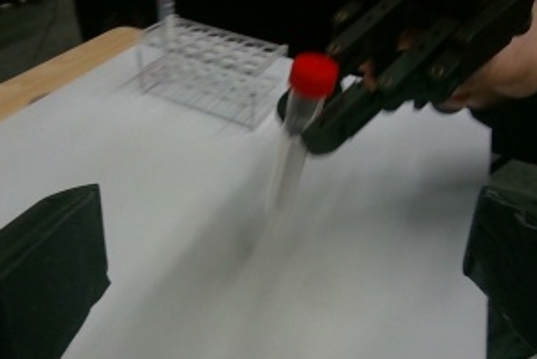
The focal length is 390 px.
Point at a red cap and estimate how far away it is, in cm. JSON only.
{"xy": [314, 76], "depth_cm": 17.1}
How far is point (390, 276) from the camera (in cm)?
31.5
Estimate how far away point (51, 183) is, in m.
0.363
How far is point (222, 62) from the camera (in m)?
0.436
